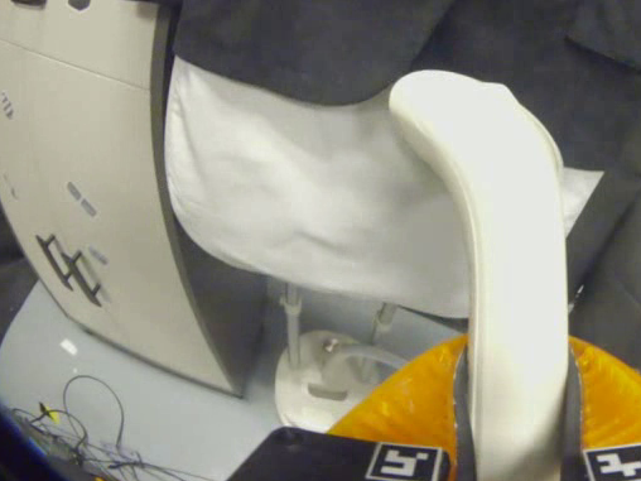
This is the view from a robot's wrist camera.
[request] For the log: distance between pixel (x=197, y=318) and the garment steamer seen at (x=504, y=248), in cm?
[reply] 59.5 cm
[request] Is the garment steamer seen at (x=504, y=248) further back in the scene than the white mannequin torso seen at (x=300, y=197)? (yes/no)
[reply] No
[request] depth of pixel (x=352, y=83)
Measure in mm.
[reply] 228 mm
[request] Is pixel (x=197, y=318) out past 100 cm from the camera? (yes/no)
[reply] No
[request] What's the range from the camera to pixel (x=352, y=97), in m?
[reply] 0.233 m
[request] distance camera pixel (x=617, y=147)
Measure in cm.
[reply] 22.3 cm
